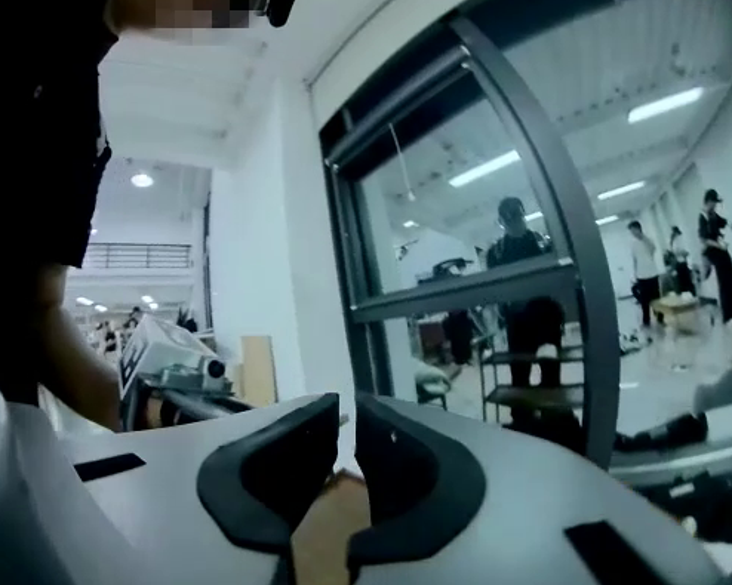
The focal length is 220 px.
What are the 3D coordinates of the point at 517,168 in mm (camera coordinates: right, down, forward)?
(517, -409, 619)

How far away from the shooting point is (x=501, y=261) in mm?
668

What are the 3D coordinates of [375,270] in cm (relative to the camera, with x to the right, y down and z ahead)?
(4.9, -11.1, 111.6)

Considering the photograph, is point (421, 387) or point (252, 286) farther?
point (421, 387)

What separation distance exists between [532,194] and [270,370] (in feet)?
4.519

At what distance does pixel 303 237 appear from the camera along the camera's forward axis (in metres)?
0.945

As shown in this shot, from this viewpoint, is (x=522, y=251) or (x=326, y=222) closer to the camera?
(x=522, y=251)

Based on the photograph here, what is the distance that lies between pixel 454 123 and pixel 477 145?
6.45 inches

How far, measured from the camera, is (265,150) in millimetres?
1085

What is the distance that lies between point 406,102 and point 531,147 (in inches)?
20.90

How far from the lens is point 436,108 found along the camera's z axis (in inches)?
28.81

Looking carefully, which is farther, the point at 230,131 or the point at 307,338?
the point at 230,131

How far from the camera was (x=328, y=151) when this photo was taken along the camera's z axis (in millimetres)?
1098

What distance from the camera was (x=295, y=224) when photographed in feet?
3.047

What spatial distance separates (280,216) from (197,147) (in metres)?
1.631

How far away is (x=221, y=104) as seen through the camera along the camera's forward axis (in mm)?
1297

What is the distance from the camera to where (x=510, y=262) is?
64.4cm

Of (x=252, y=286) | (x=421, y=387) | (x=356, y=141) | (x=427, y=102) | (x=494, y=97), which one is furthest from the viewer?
(x=421, y=387)

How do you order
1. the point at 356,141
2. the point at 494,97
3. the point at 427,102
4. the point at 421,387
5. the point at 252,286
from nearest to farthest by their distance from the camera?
the point at 494,97, the point at 427,102, the point at 356,141, the point at 252,286, the point at 421,387

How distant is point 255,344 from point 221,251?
1.328 meters

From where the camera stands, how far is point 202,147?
1.540m

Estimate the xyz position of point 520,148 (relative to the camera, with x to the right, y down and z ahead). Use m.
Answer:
(0.463, -0.413, 0.520)

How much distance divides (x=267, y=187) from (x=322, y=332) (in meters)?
0.816
